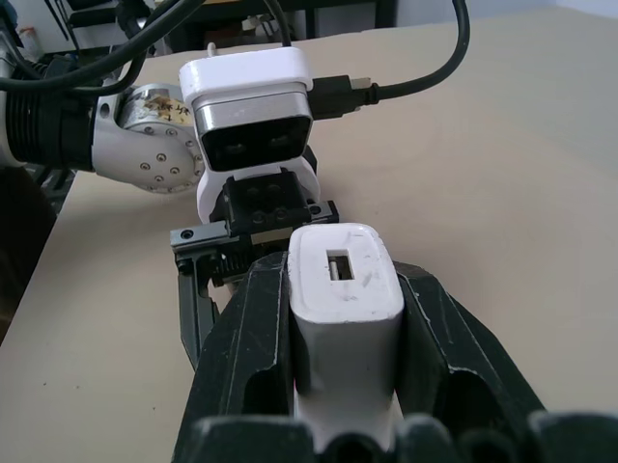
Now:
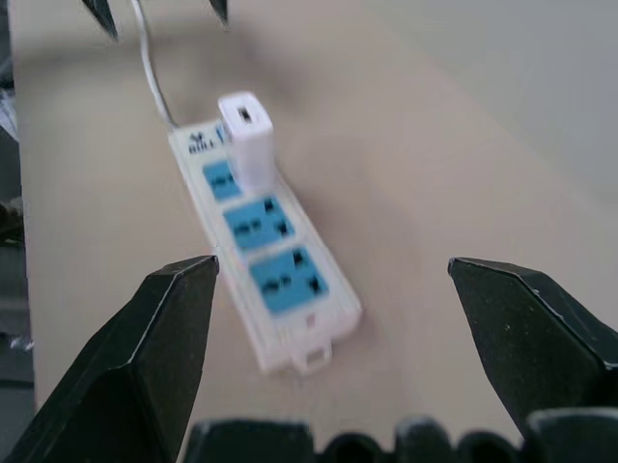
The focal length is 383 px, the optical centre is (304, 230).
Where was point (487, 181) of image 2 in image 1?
out of view
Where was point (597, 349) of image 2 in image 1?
on the gripper
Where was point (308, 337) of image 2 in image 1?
out of view
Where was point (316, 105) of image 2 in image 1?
[460, 256]
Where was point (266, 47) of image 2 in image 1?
[378, 167]
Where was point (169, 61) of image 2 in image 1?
hidden
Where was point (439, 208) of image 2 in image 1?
out of view
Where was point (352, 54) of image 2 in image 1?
[504, 176]
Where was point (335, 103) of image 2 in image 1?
[492, 254]
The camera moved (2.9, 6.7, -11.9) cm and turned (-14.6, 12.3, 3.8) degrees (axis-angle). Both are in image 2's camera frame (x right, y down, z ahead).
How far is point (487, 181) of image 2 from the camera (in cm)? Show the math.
Match in image 1: out of view, so can't triangulate
Depth ≈ 30.5 cm
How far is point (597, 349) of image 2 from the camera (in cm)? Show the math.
Match in image 1: it moves with the camera, so can't triangulate
Depth ≈ 5.9 cm
